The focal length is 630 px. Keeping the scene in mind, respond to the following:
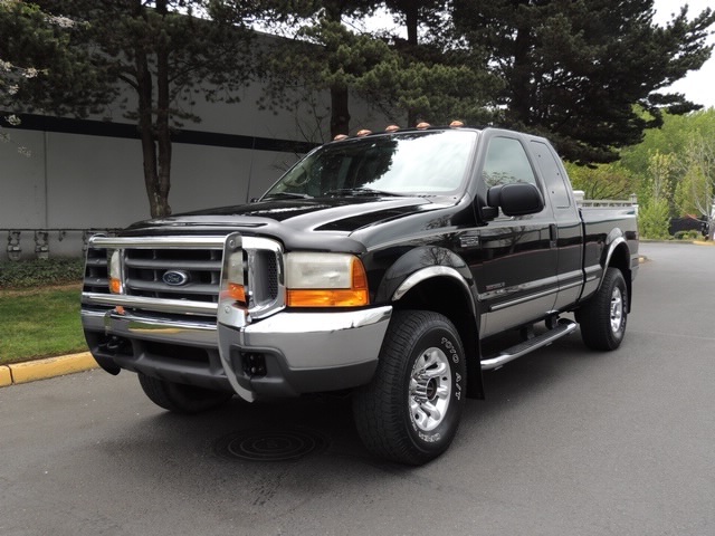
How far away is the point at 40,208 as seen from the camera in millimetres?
12094

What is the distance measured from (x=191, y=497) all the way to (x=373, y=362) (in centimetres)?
119

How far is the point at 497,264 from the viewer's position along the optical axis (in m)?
4.32

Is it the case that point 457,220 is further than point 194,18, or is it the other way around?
point 194,18

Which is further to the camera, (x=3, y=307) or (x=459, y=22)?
(x=459, y=22)

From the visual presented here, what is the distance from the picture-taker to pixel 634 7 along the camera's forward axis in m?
15.4

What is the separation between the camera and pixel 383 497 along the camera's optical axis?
3.23 m

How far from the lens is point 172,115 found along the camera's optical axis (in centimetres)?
1196

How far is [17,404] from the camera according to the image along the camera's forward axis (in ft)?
16.3

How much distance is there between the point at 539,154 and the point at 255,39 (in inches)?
300

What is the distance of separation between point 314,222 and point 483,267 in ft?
4.60

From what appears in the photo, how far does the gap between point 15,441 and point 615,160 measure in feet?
57.7

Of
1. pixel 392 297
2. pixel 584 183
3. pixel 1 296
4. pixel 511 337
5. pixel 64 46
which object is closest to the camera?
pixel 392 297

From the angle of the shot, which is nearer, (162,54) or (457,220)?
(457,220)

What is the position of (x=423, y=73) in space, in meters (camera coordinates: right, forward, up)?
(1.16, 10.94, 3.40)

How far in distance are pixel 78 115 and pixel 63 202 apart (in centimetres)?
232

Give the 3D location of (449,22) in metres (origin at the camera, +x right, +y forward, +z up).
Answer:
(2.11, 14.34, 5.60)

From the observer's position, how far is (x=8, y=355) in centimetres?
588

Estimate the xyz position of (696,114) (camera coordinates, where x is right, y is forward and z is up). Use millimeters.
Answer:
(37023, 68562, 16773)

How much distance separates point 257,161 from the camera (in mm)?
15453

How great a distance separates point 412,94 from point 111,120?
233 inches

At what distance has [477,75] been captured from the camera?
39.3 feet

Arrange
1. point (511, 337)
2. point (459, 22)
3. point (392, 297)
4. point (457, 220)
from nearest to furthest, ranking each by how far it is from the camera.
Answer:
point (392, 297)
point (457, 220)
point (511, 337)
point (459, 22)
